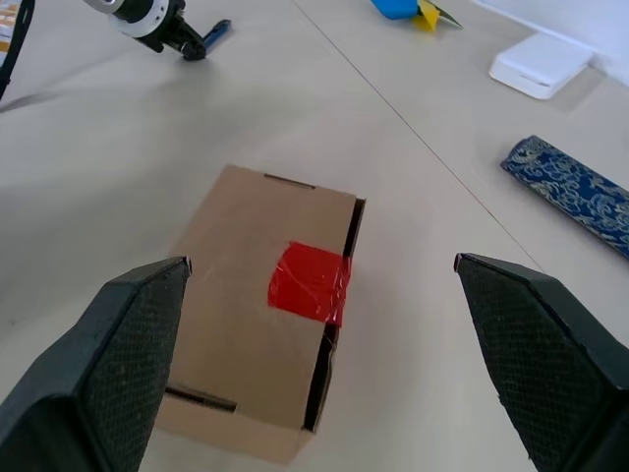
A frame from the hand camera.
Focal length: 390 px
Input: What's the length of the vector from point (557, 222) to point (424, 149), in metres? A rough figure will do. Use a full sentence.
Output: The real-world distance between point (557, 222) and point (424, 149) is approximately 0.14 metres.
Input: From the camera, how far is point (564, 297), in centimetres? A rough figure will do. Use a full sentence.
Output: The estimated depth of point (564, 297) from the camera is 7 centimetres.
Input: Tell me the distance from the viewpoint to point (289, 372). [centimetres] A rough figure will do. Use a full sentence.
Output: From the viewpoint of this photo, point (289, 372) is 17 centimetres away.
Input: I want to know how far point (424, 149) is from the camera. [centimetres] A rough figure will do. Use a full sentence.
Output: From the viewpoint of this photo, point (424, 149) is 39 centimetres away.
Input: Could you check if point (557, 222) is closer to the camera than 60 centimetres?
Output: yes
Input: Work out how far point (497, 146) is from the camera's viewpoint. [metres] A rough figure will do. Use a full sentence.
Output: From where the picture was taken, point (497, 146) is about 0.41 metres away.
